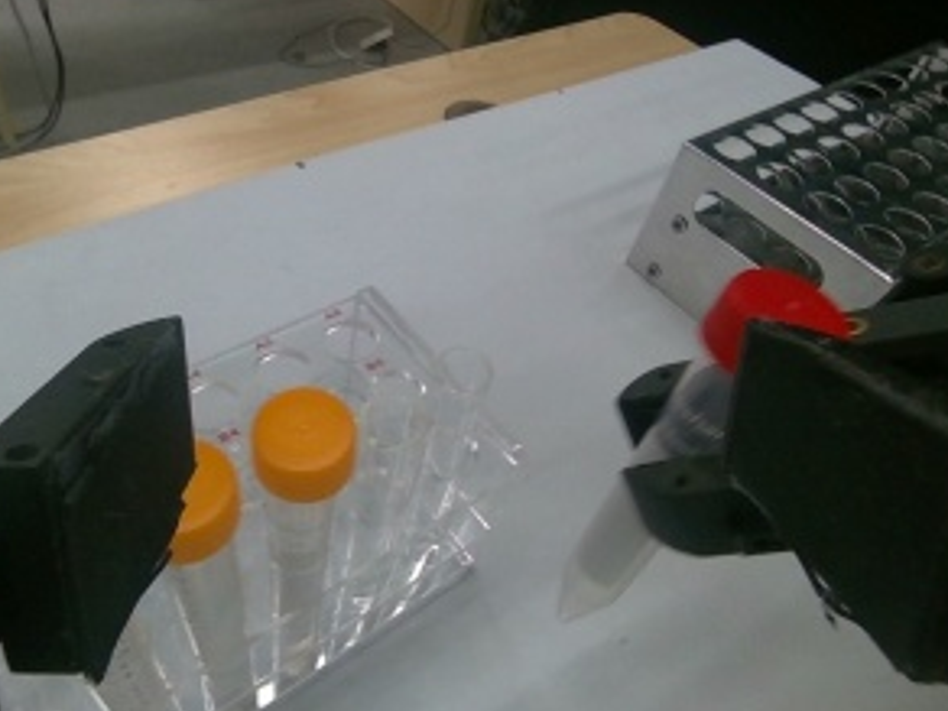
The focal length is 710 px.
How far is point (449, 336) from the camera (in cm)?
32.2
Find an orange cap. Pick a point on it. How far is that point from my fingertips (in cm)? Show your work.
Where the fingertips would meet: pixel (448, 360), depth ~ 11.2 cm
Orange cap: pixel (303, 423), depth ~ 13.7 cm
Forward = object depth - fingertip depth = 13.7 - 11.2 = 2.5 cm
Right of the fingertips ~ -2.6 cm
Down from the fingertips ~ 1.3 cm
Distance = sqrt(forward**2 + right**2 + down**2) = sqrt(2.5**2 + (-2.6)**2 + 1.3**2) = 3.8 cm
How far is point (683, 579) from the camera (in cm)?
25.5
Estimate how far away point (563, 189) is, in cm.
40.4
